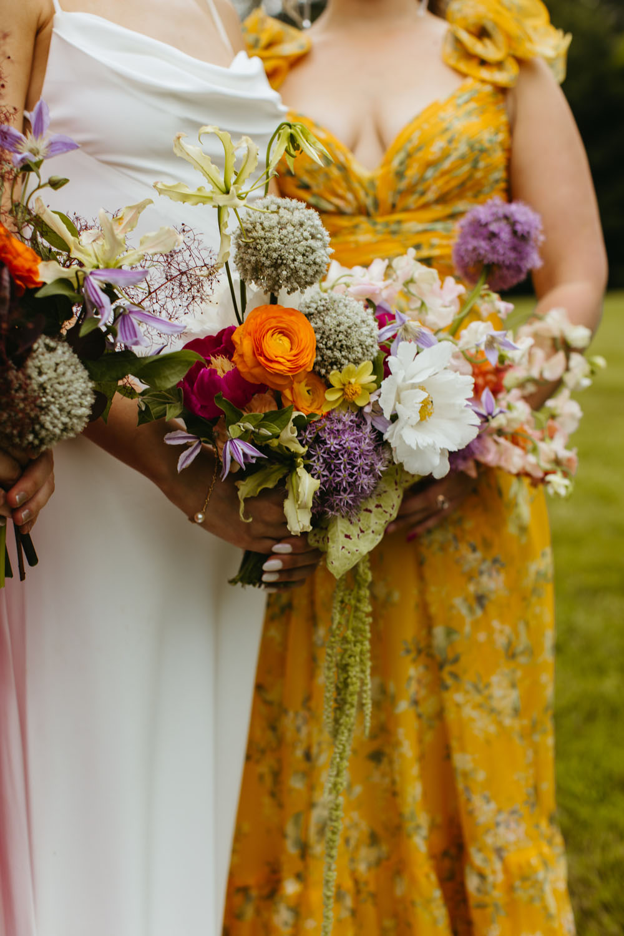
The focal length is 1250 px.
What is the longest measurement of the white gloriosa lily at column 104, row 241? Reply in plain English.
Answer:
Around 12.2 cm, longest side.
Distance of the gold bracelet at column 208, row 496 from the lens? Reply in plain English.
Answer:
Approximately 121.9 cm.
